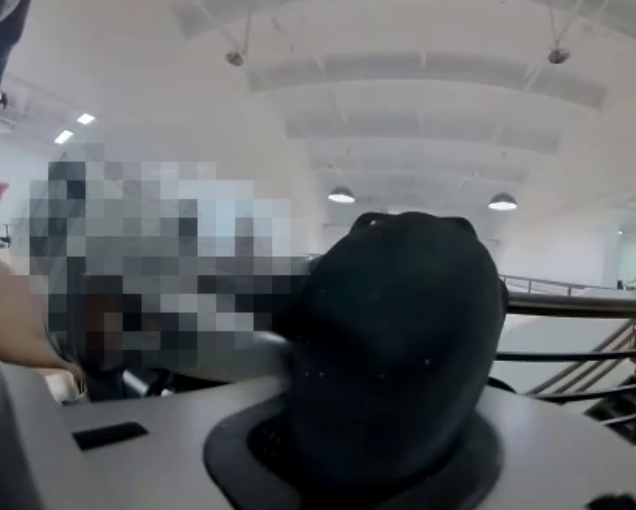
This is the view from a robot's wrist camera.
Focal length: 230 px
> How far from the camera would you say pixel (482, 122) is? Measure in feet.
9.5 feet.
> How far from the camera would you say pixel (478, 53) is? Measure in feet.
6.0 feet.
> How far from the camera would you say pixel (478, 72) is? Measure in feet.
6.9 feet.
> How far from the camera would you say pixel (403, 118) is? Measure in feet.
11.5 feet.
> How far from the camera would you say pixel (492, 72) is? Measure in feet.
6.6 feet.
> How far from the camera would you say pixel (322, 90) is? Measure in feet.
11.1 feet.
